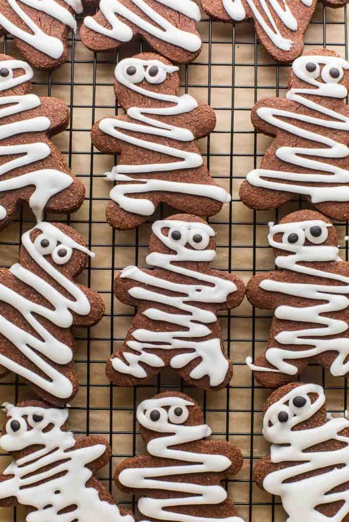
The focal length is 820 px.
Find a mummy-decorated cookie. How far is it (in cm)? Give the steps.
Location: (156, 146)
Endpoints: (143, 55), (165, 202)
Span in the image = √((165 - 143)² + (202 - 55)²) = 149 px
Physical span ≈ 7.6 cm
Distance from the camera = focal length × physical span / span in the image = 820 × 7.6 / 149 = 41.8 cm
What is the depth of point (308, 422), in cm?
40.6
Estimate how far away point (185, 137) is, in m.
0.415
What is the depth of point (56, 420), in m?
0.408
